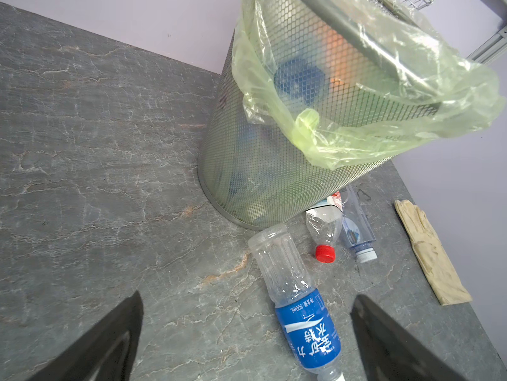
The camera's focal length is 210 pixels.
**In the wrist-mounted camera's frame, is an up or a down shift needed to point at the plastic bottle at (302, 313)?**
down

**Estimate the left/right move needed to align the gripper with the plastic bottle at (302, 313).**
right by 7.9 centimeters

**Please report the distance between the lens and the plastic bottle at (302, 313).**
27.3 centimeters

